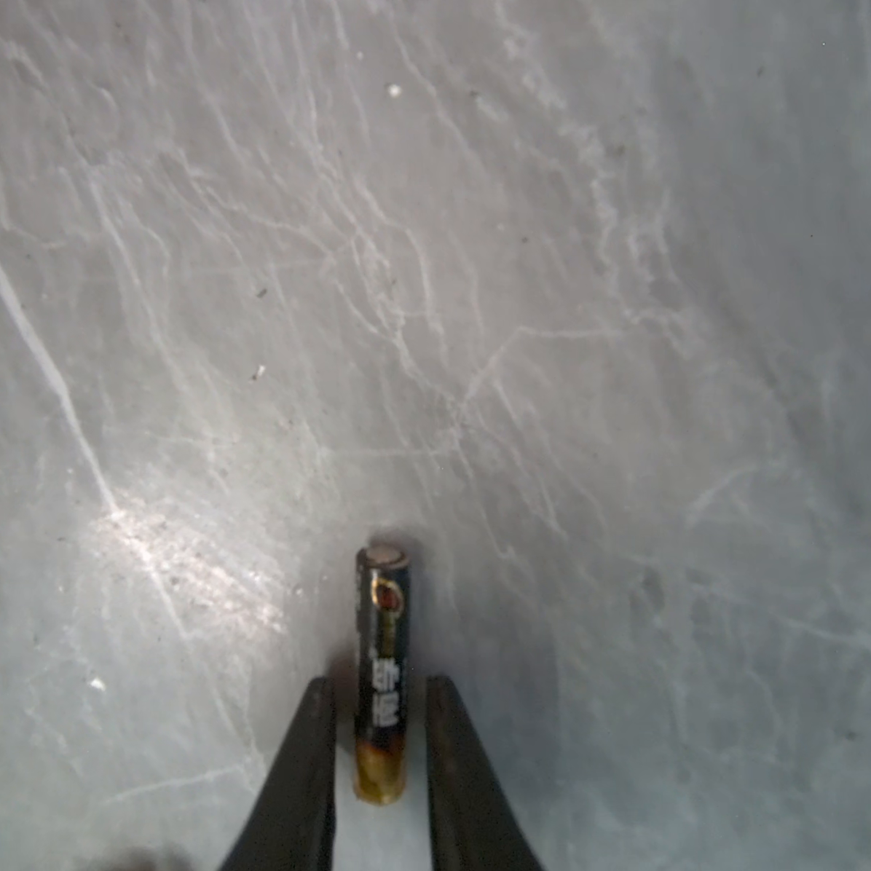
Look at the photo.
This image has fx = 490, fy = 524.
How far am I from the battery at (384, 569), measured at the fingertips? I need it in cm. Roughly is fine. Reply in plain English.
3 cm, roughly.
